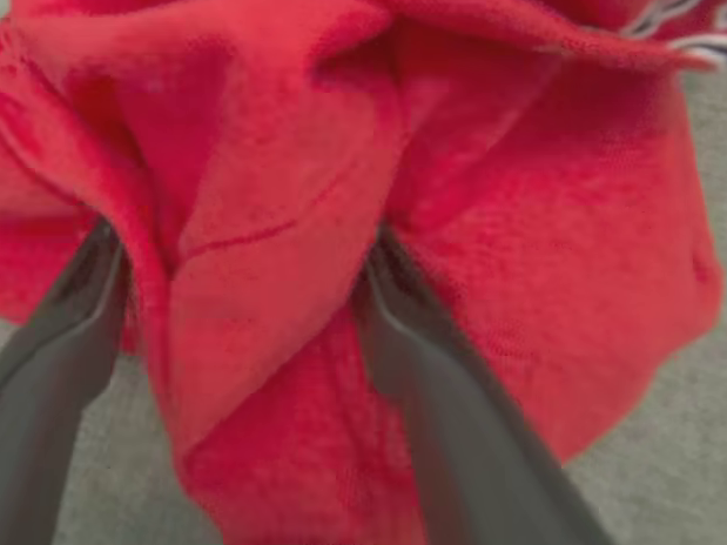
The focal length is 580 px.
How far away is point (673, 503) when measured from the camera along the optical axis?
9.1 cm

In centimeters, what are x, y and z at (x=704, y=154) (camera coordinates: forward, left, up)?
(11.6, -6.0, 2.2)

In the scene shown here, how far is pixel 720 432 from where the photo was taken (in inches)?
3.75

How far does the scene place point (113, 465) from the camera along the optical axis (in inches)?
3.36

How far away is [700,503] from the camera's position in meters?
0.09

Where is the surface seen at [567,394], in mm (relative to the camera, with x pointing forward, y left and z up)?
(96, -29, -17)

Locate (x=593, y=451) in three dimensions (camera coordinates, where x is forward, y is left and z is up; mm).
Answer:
(94, -31, -25)

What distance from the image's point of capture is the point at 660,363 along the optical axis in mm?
98

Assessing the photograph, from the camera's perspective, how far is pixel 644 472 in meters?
0.09

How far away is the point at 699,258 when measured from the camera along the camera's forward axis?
10.6cm

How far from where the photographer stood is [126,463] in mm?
86

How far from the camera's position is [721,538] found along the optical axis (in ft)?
0.30
